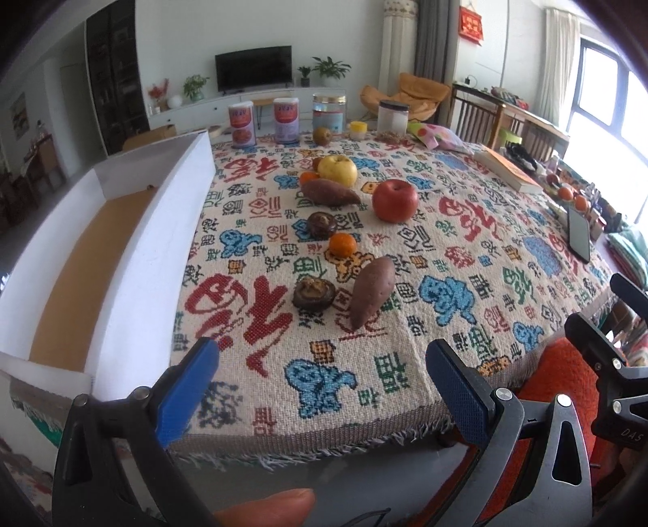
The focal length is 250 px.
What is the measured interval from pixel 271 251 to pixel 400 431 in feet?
0.82

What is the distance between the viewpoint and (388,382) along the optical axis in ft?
0.66

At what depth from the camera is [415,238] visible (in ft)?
1.10

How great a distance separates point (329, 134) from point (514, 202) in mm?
481

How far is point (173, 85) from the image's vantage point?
1.95 meters

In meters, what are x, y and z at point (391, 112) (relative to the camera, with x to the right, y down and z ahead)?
(0.188, -0.415, 0.555)

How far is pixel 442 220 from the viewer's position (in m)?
0.37

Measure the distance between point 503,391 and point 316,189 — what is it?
35.0 cm

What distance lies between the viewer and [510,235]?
13.75 inches

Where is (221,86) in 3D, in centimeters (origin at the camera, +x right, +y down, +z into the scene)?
(-113.6, -208.9, 214.3)

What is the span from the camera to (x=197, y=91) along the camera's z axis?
207.1 cm

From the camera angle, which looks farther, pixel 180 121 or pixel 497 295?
pixel 180 121

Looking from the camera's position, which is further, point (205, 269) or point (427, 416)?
point (205, 269)

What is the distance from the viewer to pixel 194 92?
2.06m

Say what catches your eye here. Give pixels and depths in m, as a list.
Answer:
- dark mushroom (314, 294): 0.239 m
- desk (466, 320): 0.242 m

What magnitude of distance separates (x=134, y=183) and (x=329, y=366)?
54.1cm

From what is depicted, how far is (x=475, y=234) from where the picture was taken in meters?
0.35

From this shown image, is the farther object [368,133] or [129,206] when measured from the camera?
[368,133]
